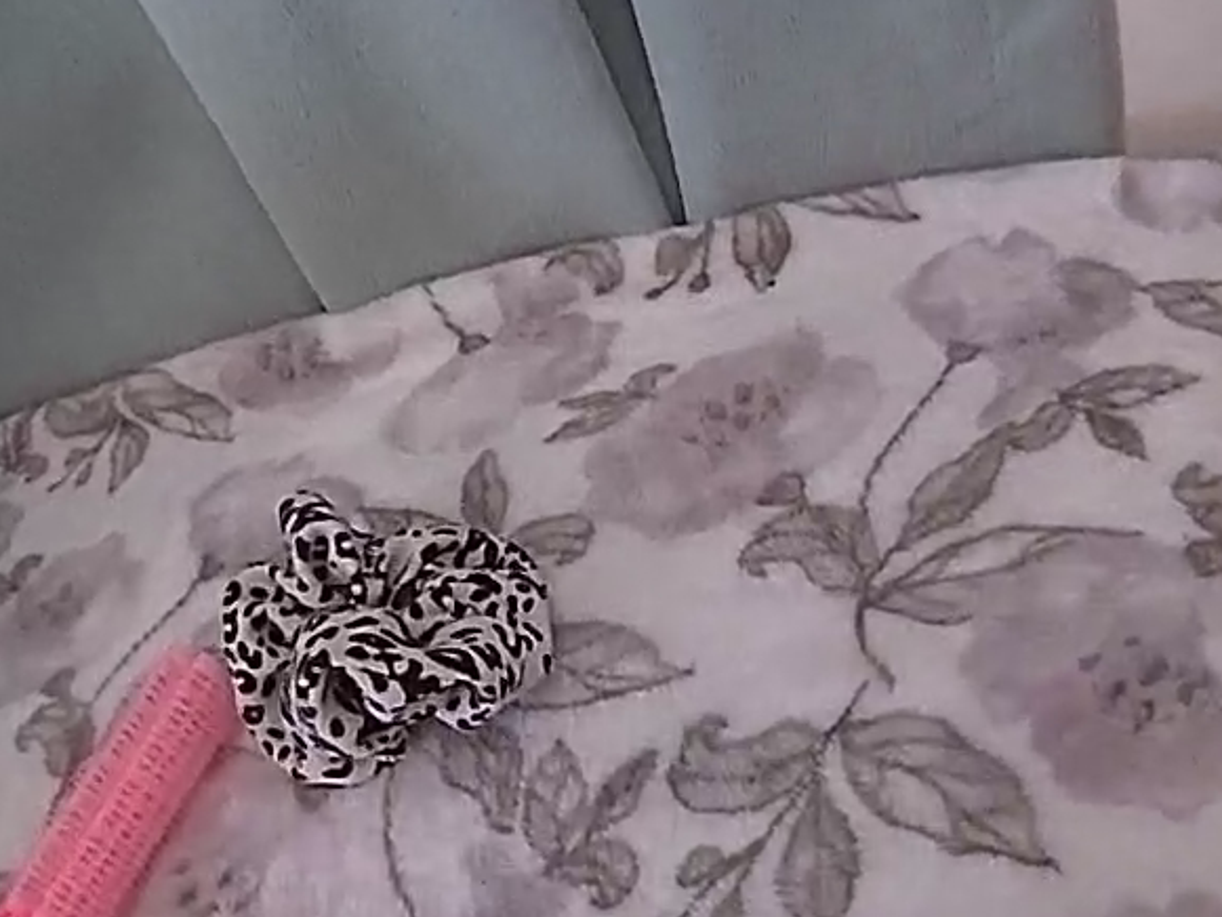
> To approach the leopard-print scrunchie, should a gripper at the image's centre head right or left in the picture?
left
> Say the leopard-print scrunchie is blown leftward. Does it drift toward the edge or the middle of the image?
the edge
